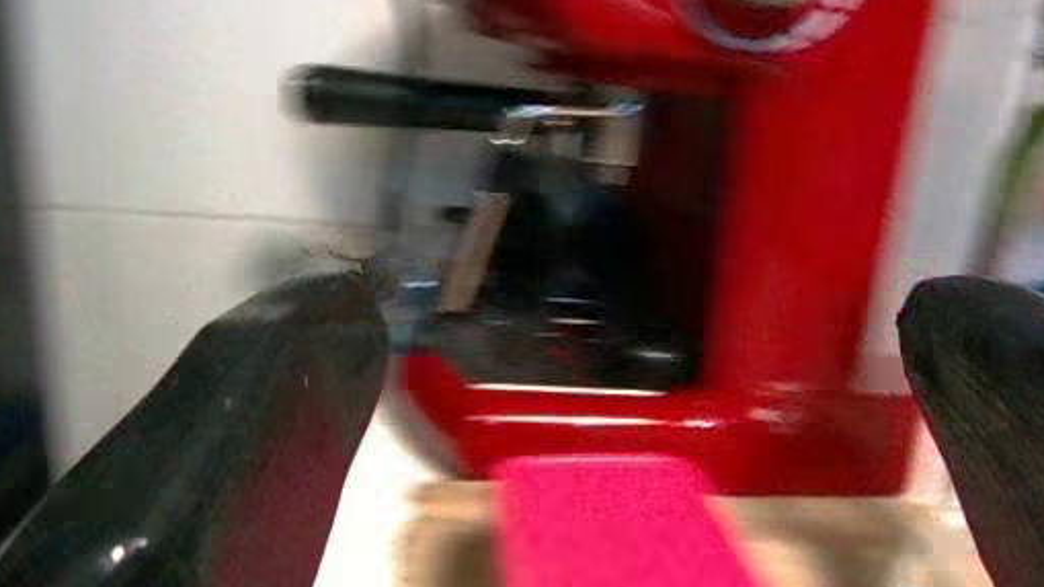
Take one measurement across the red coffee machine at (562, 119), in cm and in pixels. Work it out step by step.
Real span: about 29.3 cm
Edges: (302, 70), (981, 199)
Apparent span = sqrt((981 - 302)^2 + (199 - 70)^2) = 691 px
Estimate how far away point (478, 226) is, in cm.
31.5
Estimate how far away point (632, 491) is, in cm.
23.5
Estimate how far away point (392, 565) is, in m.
0.295
